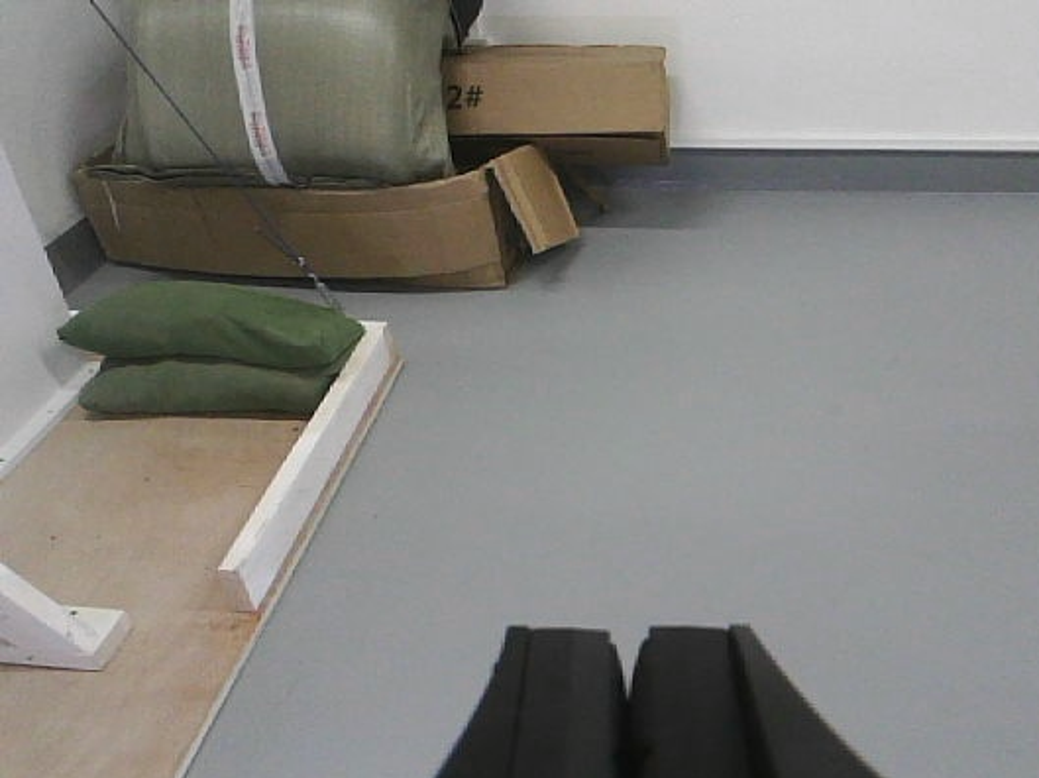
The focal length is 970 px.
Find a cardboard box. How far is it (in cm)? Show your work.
Pixel: (586, 103)
Edges: (556, 46), (556, 158)
Span in the image = 158 - 46 = 112 px
Real span ~ 25.9 cm
Depth = focal length * real span / span in the image = 970 * 25.9 / 112 = 224.3 cm
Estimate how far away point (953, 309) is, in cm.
201.3
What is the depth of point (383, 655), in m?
1.305
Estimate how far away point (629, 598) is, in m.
1.377
